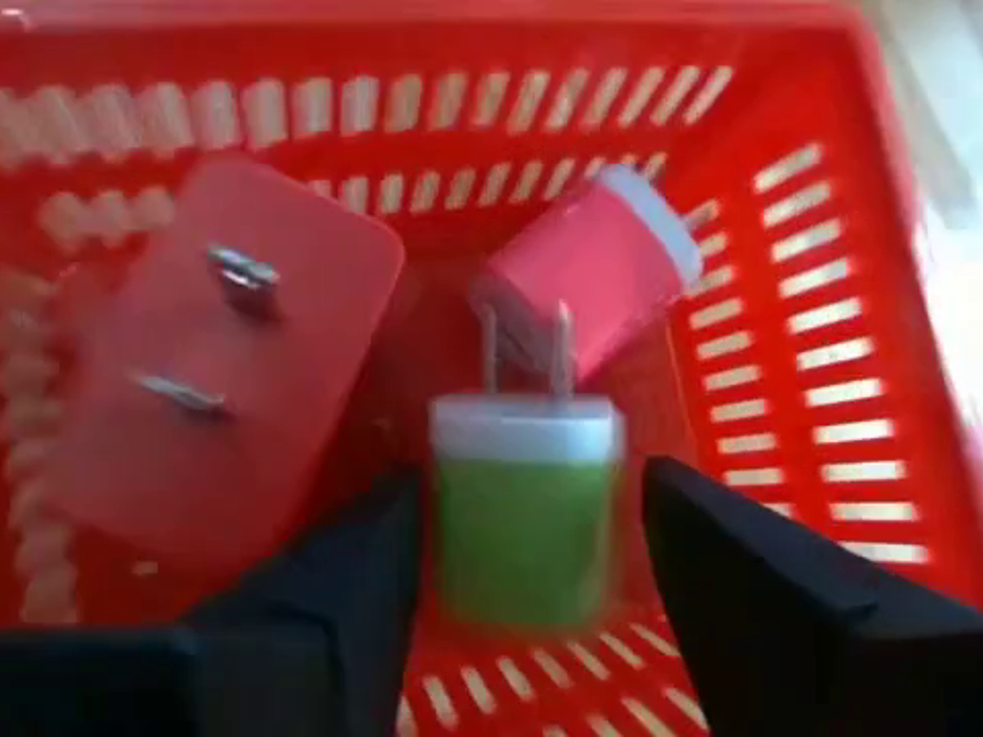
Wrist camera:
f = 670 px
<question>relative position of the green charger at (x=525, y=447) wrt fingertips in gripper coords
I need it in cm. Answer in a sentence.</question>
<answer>The move is 0.5 centimetres to the left, 1.2 centimetres up and 1.0 centimetres back.</answer>
